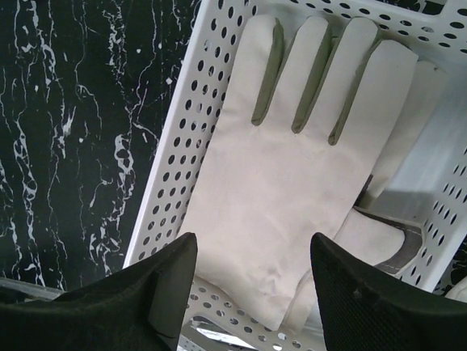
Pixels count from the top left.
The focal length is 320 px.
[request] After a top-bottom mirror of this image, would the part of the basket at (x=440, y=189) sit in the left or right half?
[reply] right
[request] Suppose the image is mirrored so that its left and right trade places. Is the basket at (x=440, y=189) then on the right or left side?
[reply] left
